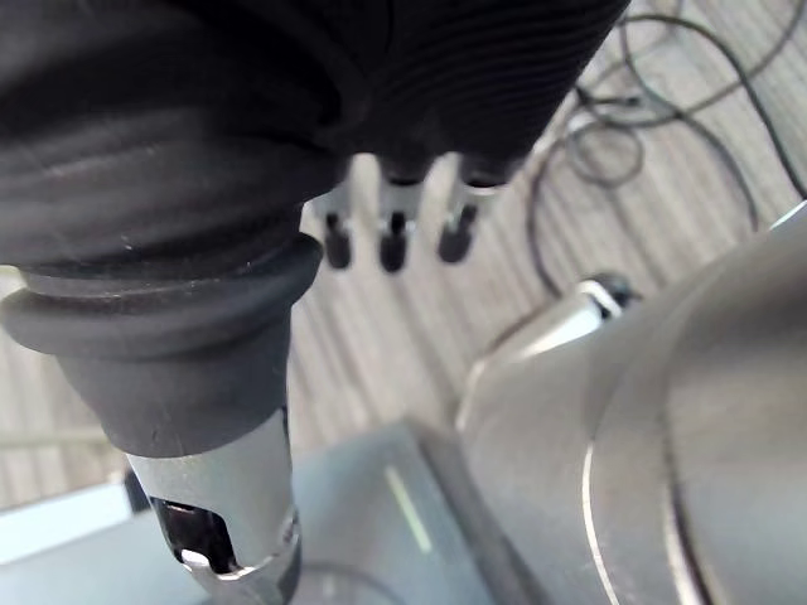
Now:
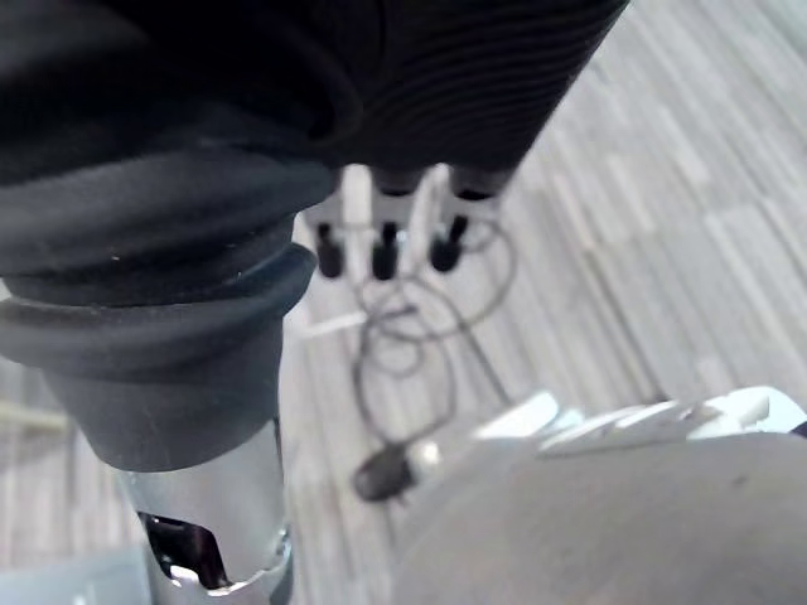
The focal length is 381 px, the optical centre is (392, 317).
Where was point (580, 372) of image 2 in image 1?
out of view
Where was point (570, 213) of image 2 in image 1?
out of view
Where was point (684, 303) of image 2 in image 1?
out of view
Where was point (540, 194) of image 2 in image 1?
out of view
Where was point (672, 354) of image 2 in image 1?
out of view
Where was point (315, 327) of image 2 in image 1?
hidden
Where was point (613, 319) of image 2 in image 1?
out of view
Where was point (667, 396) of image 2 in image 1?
out of view
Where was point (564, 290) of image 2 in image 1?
out of view
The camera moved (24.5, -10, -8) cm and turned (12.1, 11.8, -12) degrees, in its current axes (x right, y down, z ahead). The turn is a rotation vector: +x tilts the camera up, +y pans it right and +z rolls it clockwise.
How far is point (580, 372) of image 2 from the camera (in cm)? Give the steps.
Same point in image 1: out of view, so can't triangulate
Estimated depth ≈ 61.4 cm
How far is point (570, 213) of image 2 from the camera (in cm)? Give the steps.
Same point in image 1: out of view, so can't triangulate
Estimated depth ≈ 71.0 cm
